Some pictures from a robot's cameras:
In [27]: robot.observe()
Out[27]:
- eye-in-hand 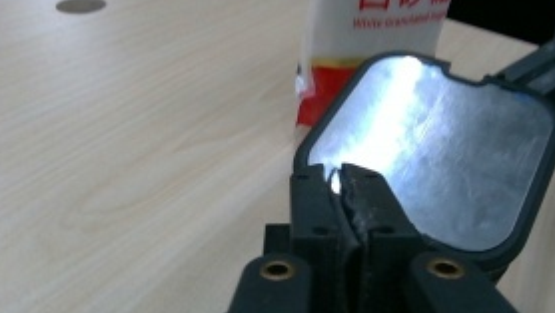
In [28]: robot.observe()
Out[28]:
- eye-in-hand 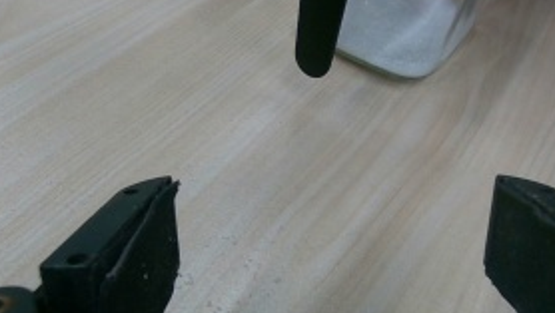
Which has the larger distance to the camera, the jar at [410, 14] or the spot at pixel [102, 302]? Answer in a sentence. For the jar at [410, 14] versus the spot at pixel [102, 302], the deeper object is the jar at [410, 14].
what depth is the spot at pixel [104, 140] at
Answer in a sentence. In camera coordinates, the spot at pixel [104, 140] has a depth of 171 mm.
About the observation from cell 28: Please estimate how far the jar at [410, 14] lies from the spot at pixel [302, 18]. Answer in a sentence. The segment joining the jar at [410, 14] and the spot at pixel [302, 18] has a length of 46 mm.
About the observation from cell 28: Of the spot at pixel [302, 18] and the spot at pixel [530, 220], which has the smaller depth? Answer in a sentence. Of the spot at pixel [302, 18] and the spot at pixel [530, 220], the lower depth value goes to the spot at pixel [530, 220].
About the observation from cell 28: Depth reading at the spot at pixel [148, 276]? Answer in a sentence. In camera coordinates, the spot at pixel [148, 276] has a depth of 81 mm.
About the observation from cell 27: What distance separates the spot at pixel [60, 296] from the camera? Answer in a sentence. The spot at pixel [60, 296] has a depth from the camera of 201 mm.
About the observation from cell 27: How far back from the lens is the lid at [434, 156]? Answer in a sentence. The image puts the lid at [434, 156] at a depth of 124 mm.
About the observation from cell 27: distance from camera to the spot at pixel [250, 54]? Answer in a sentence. The range from the camera to the spot at pixel [250, 54] is 398 mm.
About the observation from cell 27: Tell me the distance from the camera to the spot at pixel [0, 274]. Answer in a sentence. The camera's distance to the spot at pixel [0, 274] comes out to 208 mm.
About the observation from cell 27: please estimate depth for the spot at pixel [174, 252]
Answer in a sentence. Relative to the camera, the spot at pixel [174, 252] sits at a depth of 223 mm.
